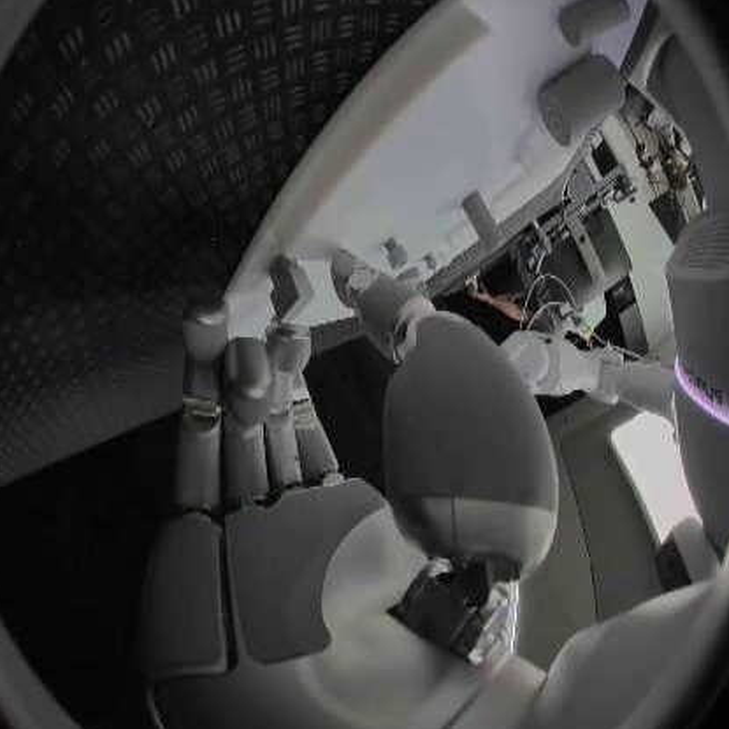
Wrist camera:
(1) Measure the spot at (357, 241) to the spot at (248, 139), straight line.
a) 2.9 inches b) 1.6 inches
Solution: a) 2.9 inches
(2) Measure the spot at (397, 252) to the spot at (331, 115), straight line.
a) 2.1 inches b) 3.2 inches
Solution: b) 3.2 inches
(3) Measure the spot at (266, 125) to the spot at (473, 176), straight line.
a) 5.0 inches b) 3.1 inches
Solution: a) 5.0 inches
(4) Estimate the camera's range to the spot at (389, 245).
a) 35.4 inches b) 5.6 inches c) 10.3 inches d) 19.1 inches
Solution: b) 5.6 inches
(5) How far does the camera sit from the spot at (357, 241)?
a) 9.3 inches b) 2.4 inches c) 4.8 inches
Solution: c) 4.8 inches
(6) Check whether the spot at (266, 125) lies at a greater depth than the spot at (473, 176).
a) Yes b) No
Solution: b) No
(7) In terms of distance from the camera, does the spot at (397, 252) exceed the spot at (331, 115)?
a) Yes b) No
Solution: a) Yes
